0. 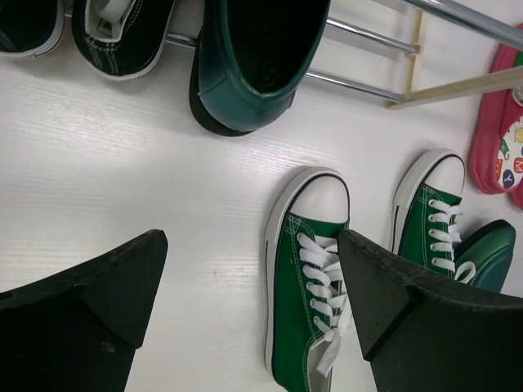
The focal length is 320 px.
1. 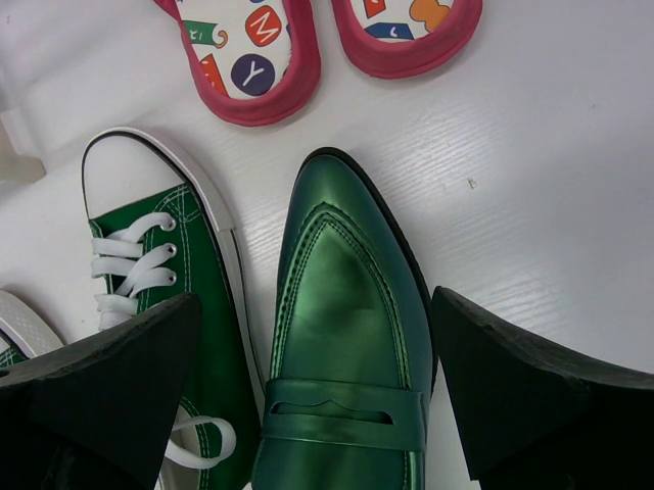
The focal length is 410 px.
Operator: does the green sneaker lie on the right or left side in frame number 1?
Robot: left
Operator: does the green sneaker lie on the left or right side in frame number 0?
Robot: right
